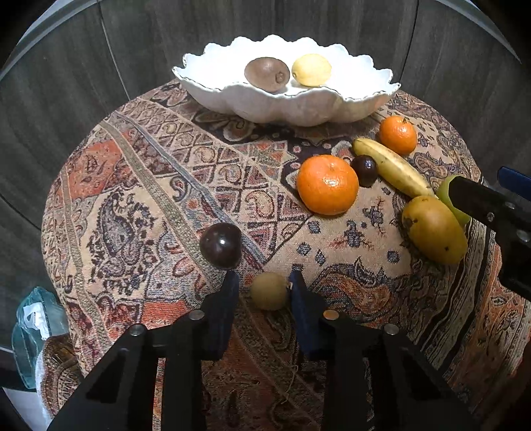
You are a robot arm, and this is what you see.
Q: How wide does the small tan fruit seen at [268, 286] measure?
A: 21 millimetres.
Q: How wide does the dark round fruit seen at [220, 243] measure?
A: 26 millimetres.
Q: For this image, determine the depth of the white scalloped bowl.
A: 228 millimetres.
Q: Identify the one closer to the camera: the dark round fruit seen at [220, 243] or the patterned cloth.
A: The dark round fruit.
